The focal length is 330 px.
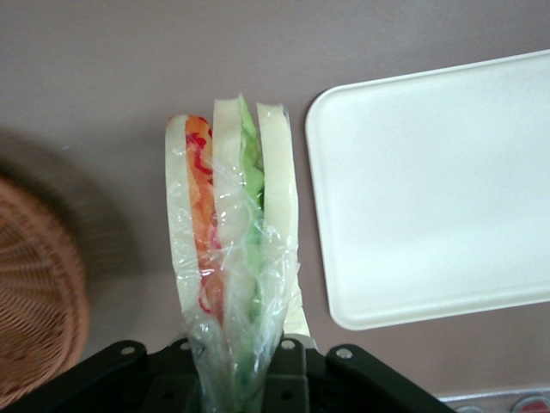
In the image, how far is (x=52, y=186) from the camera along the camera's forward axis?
12.68 inches

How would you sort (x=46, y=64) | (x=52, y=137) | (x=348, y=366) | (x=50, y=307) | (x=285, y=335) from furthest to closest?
(x=50, y=307) → (x=52, y=137) → (x=46, y=64) → (x=285, y=335) → (x=348, y=366)

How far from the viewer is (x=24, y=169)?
315 mm

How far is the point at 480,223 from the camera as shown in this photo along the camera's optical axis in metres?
0.348

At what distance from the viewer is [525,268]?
37.1 cm

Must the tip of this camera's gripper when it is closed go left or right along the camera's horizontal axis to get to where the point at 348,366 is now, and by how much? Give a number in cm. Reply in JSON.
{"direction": "right", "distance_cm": 3.4}

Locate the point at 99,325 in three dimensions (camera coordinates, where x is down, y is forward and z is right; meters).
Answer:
(0.133, 0.385, -0.207)

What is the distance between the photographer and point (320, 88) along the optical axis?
11.67 inches

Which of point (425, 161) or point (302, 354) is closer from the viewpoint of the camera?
point (302, 354)

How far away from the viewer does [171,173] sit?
122 millimetres

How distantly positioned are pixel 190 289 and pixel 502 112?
329 millimetres

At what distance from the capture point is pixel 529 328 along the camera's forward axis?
15.86 inches

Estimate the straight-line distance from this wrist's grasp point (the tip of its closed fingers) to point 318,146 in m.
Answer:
0.192

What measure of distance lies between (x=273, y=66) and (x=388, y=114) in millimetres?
112

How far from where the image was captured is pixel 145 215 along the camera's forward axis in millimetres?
336

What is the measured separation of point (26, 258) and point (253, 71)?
11.50 inches

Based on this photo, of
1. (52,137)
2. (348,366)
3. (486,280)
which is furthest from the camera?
(486,280)

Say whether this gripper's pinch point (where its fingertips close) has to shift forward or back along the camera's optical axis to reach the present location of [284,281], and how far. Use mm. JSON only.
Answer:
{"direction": "back", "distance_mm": 48}

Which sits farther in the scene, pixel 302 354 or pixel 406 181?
pixel 406 181

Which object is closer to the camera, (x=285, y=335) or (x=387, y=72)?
(x=285, y=335)

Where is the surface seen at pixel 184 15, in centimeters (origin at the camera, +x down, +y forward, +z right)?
(-16.2, 27.3, -7.7)

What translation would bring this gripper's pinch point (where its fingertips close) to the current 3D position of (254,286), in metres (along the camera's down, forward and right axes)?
(-0.027, -0.051, 0.005)

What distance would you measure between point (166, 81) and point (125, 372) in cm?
25.6

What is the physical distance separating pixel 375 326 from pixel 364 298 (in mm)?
40

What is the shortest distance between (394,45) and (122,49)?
233 mm

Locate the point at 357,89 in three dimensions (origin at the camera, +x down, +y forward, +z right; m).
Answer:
(-0.108, 0.296, 0.072)

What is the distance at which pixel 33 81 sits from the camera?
289 mm
